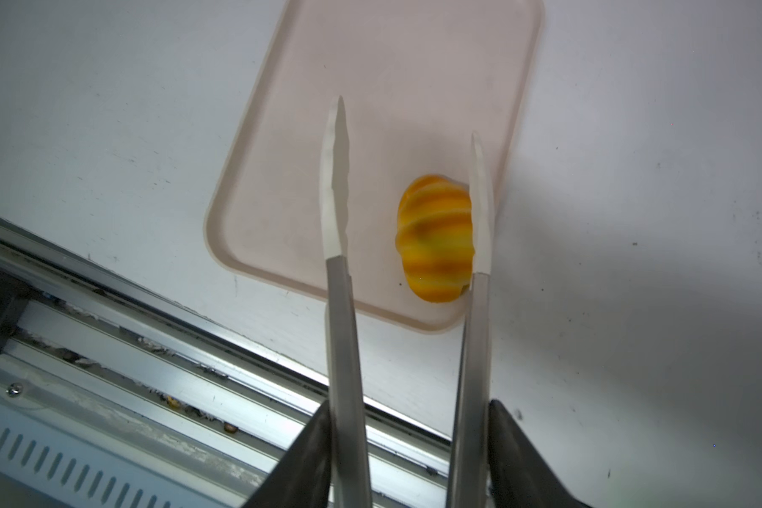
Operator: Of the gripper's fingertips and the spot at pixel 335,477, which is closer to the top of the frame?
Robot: The gripper's fingertips
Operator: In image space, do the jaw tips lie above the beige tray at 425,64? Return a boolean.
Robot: False
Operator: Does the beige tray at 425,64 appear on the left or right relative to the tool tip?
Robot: right
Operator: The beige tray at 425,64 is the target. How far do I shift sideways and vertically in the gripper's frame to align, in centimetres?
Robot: 1.5 right and 11.5 up
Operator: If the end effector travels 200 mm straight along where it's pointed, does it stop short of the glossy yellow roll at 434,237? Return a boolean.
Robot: False
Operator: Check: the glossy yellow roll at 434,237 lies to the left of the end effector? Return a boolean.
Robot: False
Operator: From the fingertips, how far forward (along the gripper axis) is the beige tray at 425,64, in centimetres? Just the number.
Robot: 24.0
